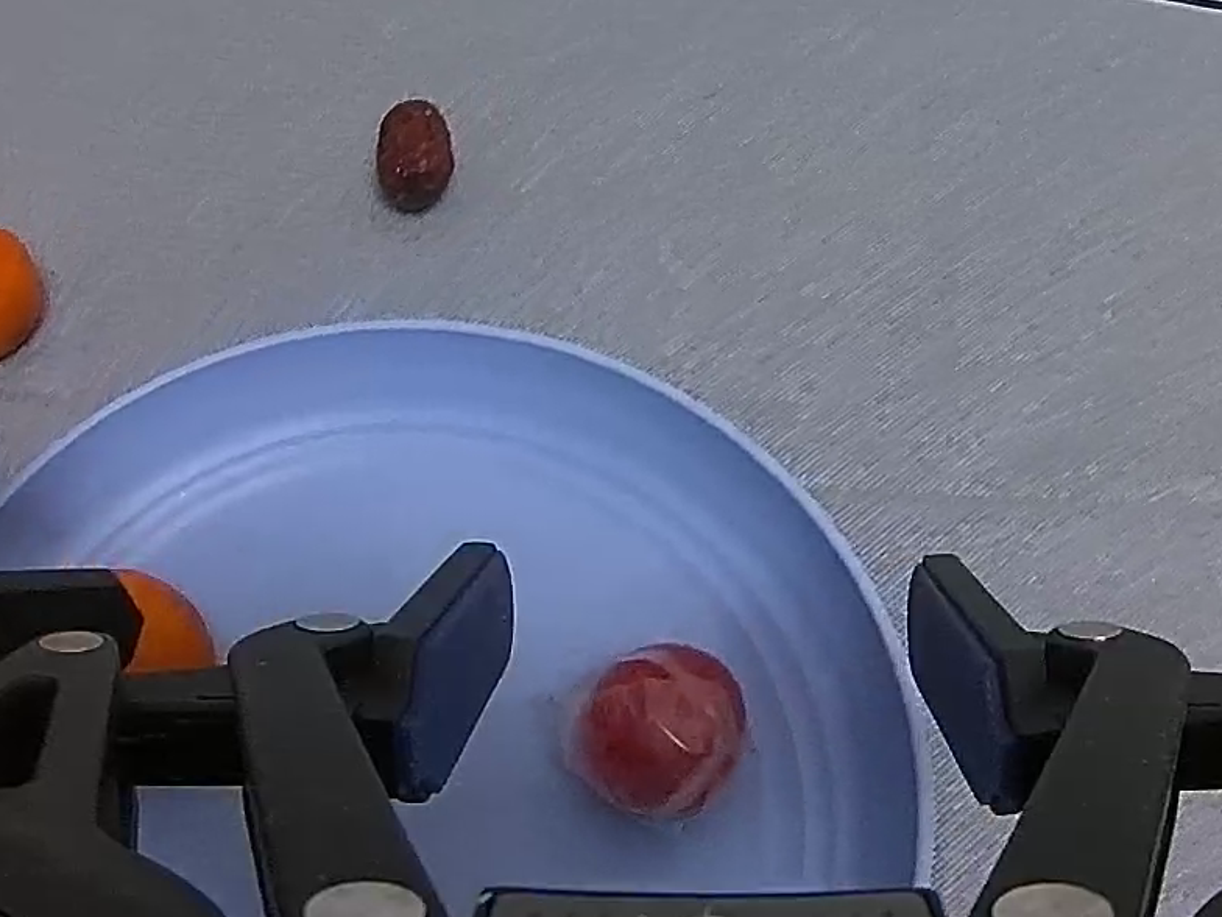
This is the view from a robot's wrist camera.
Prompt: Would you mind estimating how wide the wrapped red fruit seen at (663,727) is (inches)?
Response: 1.2 in.

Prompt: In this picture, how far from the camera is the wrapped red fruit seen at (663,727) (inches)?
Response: 7.7 in.

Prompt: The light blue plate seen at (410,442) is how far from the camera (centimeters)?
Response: 25.0 cm.

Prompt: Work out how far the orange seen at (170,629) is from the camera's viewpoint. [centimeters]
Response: 19.6 cm.

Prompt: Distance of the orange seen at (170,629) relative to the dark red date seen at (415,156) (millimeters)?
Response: 148 mm.

